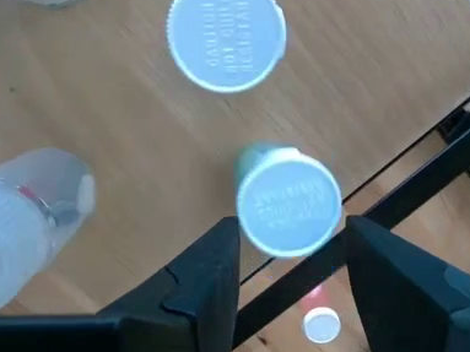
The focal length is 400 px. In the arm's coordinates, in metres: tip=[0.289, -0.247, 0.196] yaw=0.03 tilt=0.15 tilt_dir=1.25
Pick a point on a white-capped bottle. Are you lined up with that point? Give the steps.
White-capped bottle: at (225, 31)
Going straight down, the gripper lands at: (298, 232)
Offset right in the image ≈ -0.018 m
Offset up in the image ≈ 0.052 m
Image right, in the arm's axes = (cos(yaw), sin(yaw)) = (cos(0.03), sin(0.03)) = (1.000, 0.030)
Image up, in the arm's axes = (-sin(yaw), cos(yaw)) = (-0.030, 1.000)
Move = offset right × image right + offset up × image up = -0.018 × (1.000, 0.030) + 0.052 × (-0.030, 1.000) = (-0.020, 0.051) m
Target = tip + move = (0.289, -0.247) + (-0.020, 0.051) = (0.269, -0.196) m
Length of the move = √((-0.020)² + 0.051²) = 0.055 m
Lined up (within 0.02 m)? 0.055 ≥ 0.02, so no
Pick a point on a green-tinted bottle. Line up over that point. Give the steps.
Green-tinted bottle: at (288, 202)
Going straight down, the gripper lands at: (298, 232)
Offset right in the image ≈ -0.004 m
Offset up in the image ≈ 0.010 m
Image right, in the arm's axes = (cos(yaw), sin(yaw)) = (cos(0.03), sin(0.03)) = (1.000, 0.030)
Image up, in the arm's axes = (-sin(yaw), cos(yaw)) = (-0.030, 1.000)
Move = offset right × image right + offset up × image up = -0.004 × (1.000, 0.030) + 0.010 × (-0.030, 1.000) = (-0.004, 0.010) m
Target = tip + move = (0.289, -0.247) + (-0.004, 0.010) = (0.285, -0.237) m
Length of the move = √((-0.004)² + 0.010²) = 0.011 m
Lined up to begin with (within 0.02 m)? 0.011 < 0.02, so yes
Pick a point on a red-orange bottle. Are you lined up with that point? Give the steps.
Red-orange bottle: at (323, 325)
Going straight down, the gripper lands at: (298, 232)
Offset right in the image ≈ 0.044 m
Offset up in the image ≈ -0.135 m
Image right, in the arm's axes = (cos(yaw), sin(yaw)) = (cos(0.03), sin(0.03)) = (1.000, 0.030)
Image up, in the arm's axes = (-sin(yaw), cos(yaw)) = (-0.030, 1.000)
Move = offset right × image right + offset up × image up = 0.044 × (1.000, 0.030) + (-0.135) × (-0.030, 1.000) = (0.048, -0.134) m
Target = tip + move = (0.289, -0.247) + (0.048, -0.134) = (0.337, -0.381) m
Length of the move = √(0.048² + (-0.134)²) = 0.142 m
Lined up (within 0.02 m)? 0.142 ≥ 0.02, so no
